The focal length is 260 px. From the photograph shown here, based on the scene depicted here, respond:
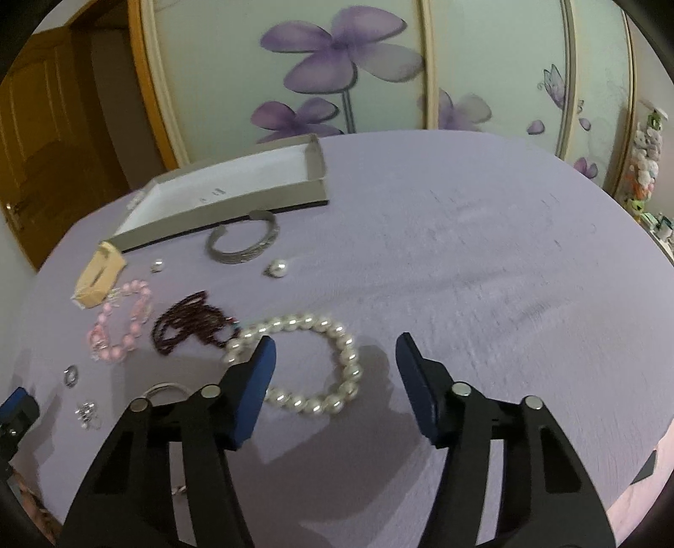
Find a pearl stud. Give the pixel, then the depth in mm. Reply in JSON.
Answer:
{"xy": [276, 269], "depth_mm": 180}

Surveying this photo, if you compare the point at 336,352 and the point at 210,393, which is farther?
the point at 336,352

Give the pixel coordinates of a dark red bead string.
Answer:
[189,326]

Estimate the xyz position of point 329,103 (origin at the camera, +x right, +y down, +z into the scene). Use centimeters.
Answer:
(-2.1, -50.8, 65.7)

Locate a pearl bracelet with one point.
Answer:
(311,363)

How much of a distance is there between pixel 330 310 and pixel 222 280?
0.092 meters

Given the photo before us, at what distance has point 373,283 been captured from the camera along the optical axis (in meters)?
0.169

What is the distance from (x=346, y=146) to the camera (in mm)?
382

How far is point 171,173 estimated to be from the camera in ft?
1.173

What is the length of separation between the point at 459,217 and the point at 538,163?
291 millimetres

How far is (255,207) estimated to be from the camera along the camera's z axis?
237 mm

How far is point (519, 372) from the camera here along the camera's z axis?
0.360ft

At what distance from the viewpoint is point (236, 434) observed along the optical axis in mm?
62

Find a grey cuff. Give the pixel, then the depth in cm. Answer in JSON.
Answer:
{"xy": [245, 241], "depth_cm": 22.0}

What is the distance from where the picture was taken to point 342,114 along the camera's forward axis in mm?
685

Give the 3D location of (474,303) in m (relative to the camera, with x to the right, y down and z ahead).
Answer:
(0.087, 0.019, 0.147)

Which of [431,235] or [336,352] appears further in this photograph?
[431,235]

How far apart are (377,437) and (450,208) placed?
206 millimetres

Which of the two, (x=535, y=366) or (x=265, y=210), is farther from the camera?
(x=265, y=210)

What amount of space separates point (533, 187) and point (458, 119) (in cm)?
68.3

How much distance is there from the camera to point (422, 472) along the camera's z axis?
0.281 ft
